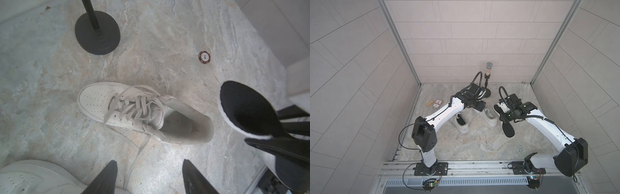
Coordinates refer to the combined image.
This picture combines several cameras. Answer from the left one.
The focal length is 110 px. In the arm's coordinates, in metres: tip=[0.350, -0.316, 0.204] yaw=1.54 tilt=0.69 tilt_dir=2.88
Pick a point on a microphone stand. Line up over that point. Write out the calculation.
Microphone stand: at (97, 32)
Where the gripper would land: (137, 138)
Offset right in the image ≈ -0.107 m
Offset up in the image ≈ 0.252 m
Image right, in the arm's axes = (cos(yaw), sin(yaw)) = (cos(1.54), sin(1.54)) = (0.031, 1.000)
Image up, in the arm's axes = (-sin(yaw), cos(yaw)) = (-1.000, 0.031)
Move = offset right × image right + offset up × image up = -0.107 × (0.031, 1.000) + 0.252 × (-1.000, 0.031) = (-0.255, -0.099) m
New position = tip + move = (0.350, -0.316) + (-0.255, -0.099) = (0.095, -0.415) m
Length of the move = √((-0.255)² + (-0.099)²) = 0.274 m
Lined up before the move (within 0.02 m)? 0.274 ≥ 0.02, so no
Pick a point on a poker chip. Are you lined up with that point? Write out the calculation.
Poker chip: at (204, 57)
Where the gripper would land: (137, 138)
Offset right in the image ≈ 0.204 m
Offset up in the image ≈ 0.222 m
Image right, in the arm's axes = (cos(yaw), sin(yaw)) = (cos(1.54), sin(1.54)) = (0.031, 1.000)
Image up, in the arm's axes = (-sin(yaw), cos(yaw)) = (-1.000, 0.031)
Move = offset right × image right + offset up × image up = 0.204 × (0.031, 1.000) + 0.222 × (-1.000, 0.031) = (-0.216, 0.211) m
New position = tip + move = (0.350, -0.316) + (-0.216, 0.211) = (0.134, -0.105) m
Length of the move = √((-0.216)² + 0.211²) = 0.302 m
Lined up (within 0.02 m)? 0.302 ≥ 0.02, so no
